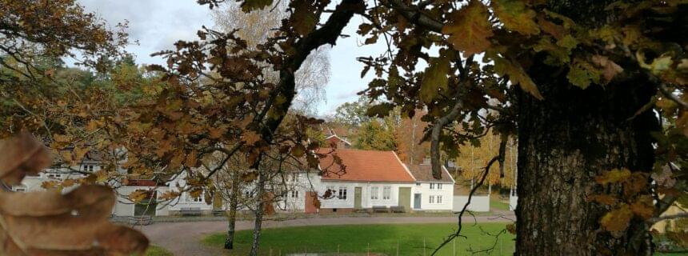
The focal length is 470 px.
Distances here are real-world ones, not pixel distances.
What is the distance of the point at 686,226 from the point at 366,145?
44900 millimetres

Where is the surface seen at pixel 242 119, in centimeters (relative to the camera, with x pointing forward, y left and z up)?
(340, 74, 6)

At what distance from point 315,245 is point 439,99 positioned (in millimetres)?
19452

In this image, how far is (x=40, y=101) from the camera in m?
7.18

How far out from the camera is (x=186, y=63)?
379cm

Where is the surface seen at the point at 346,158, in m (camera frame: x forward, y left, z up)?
(37.69, -0.22, -2.40)

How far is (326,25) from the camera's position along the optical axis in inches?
142

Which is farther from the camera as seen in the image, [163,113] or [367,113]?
[367,113]

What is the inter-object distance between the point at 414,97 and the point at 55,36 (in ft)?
29.0

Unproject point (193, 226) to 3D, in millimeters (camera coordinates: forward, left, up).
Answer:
(26797, 8569, -5614)

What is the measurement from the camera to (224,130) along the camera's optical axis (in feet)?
10.5

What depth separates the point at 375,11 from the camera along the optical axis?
3.29 metres

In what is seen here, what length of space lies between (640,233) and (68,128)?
5.73 m

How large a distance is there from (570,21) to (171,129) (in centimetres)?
236

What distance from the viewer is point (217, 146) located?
154 inches

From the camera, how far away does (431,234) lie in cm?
2727

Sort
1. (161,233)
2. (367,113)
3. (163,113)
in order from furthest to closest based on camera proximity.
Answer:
(161,233), (367,113), (163,113)

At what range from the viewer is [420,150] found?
165ft

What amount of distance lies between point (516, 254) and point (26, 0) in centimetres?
1082

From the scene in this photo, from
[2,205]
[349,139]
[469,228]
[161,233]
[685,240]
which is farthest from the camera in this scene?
[349,139]

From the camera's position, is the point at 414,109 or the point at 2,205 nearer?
the point at 2,205

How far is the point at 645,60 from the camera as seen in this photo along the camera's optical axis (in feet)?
6.35

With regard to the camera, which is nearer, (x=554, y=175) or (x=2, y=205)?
(x=2, y=205)
